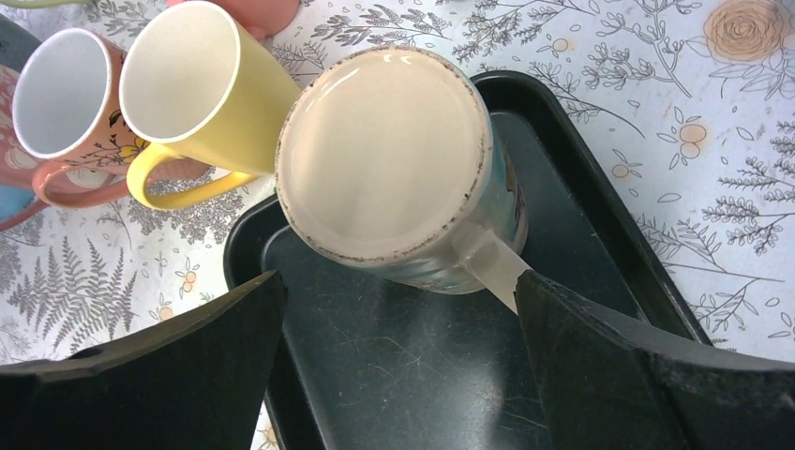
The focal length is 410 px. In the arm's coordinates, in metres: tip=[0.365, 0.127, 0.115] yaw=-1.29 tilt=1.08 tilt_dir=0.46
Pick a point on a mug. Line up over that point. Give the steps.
Mug: at (384, 155)
Spot straight below the gripper: (399, 279)
Gap right in the picture ≈ 0.005 m, ignoring height (the point only appears left of the landing spot because of the viewpoint)
Gap up in the picture ≈ 0.037 m
Picture right, in the arm's axes = (cos(yaw), sin(yaw)) = (cos(-1.29), sin(-1.29)) = (0.277, -0.961)
Picture up, in the arm's axes = (-sin(yaw), cos(yaw)) = (0.961, 0.277)
Move = gap right * picture right + gap up * picture up = 0.005 * (0.277, -0.961) + 0.037 * (0.961, 0.277) = (0.037, 0.005) m
Target = tip + move = (0.365, 0.127) + (0.037, 0.005) = (0.402, 0.132) m
Distance to move = sqrt(0.037^2 + 0.005^2) = 0.037 m
Already lined up (within 0.02 m)? 0.037 >= 0.02, so no
